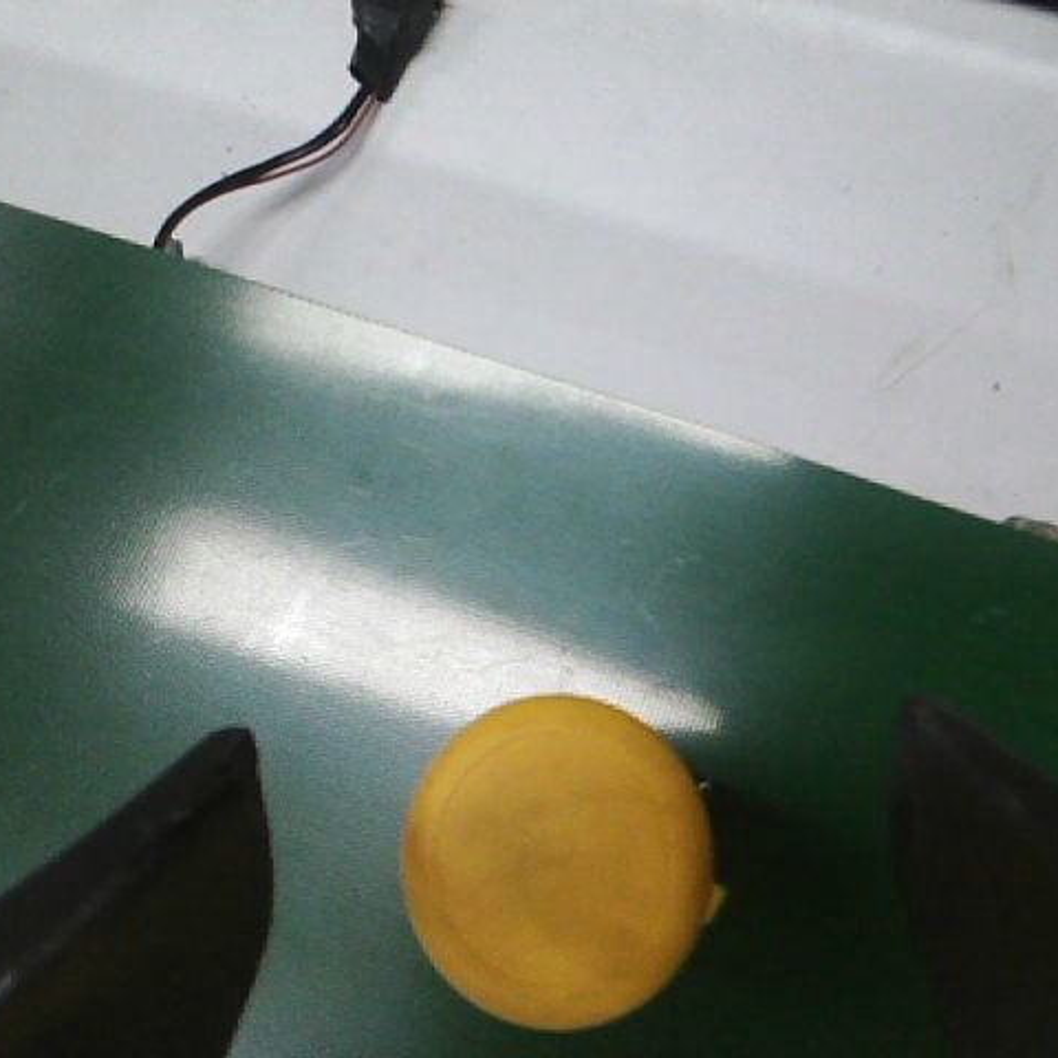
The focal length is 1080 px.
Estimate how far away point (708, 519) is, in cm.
21.3
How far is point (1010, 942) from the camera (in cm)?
8.9
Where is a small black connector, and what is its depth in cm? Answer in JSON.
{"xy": [375, 65], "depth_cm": 32.2}
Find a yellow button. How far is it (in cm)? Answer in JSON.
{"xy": [556, 847], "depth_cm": 12.6}
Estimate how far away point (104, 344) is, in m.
0.233
